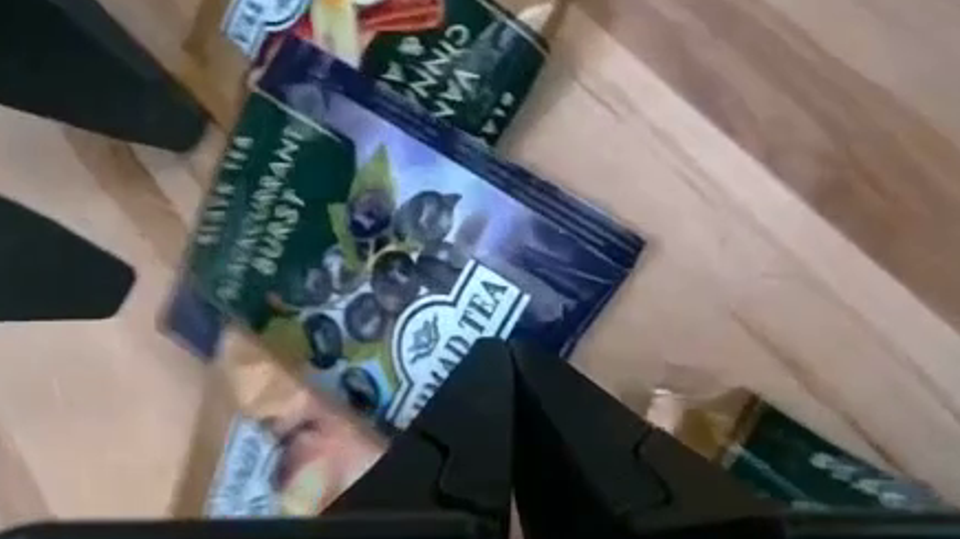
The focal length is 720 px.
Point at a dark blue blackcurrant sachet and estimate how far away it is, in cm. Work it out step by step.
Position in the image: (388, 249)
Endpoints: (321, 388), (467, 136)
Size in pixels = √((467 − 321)² + (388 − 136)²) = 291 px
Real size ≈ 5.4 cm
Depth = focal length × real size / size in pixels = 720 × 5.4 / 291 = 13.4 cm
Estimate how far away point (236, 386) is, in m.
0.149
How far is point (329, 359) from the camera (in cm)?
13.2
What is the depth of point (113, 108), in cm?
15.3
